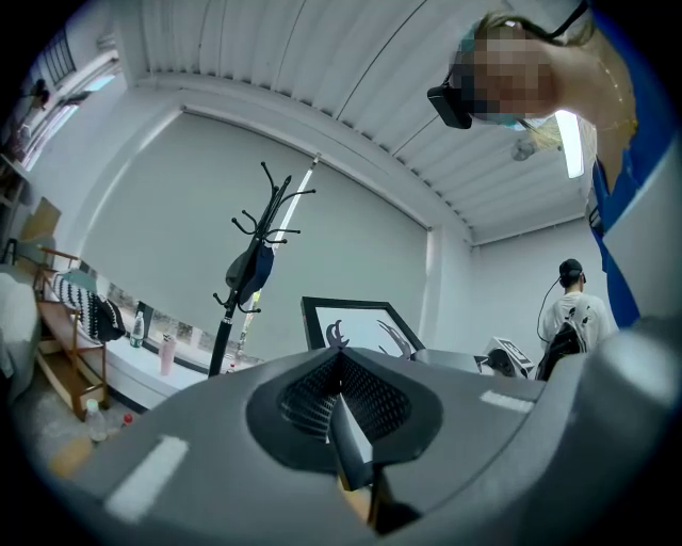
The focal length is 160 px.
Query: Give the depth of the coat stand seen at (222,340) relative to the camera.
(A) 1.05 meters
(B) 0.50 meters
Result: (B) 0.50 meters
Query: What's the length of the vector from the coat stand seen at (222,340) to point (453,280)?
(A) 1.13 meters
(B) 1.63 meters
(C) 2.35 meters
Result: (C) 2.35 meters
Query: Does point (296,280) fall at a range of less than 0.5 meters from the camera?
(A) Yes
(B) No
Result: (B) No
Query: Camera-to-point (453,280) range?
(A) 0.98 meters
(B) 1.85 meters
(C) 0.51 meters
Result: (B) 1.85 meters
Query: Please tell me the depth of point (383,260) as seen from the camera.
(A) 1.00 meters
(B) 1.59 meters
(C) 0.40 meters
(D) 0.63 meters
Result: (B) 1.59 meters
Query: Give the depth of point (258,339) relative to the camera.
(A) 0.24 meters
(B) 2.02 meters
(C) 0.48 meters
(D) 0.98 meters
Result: (D) 0.98 meters
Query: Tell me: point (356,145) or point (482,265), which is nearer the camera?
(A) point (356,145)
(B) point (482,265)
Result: (A) point (356,145)
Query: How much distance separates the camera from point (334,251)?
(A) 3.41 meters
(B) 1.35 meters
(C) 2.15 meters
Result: (B) 1.35 meters
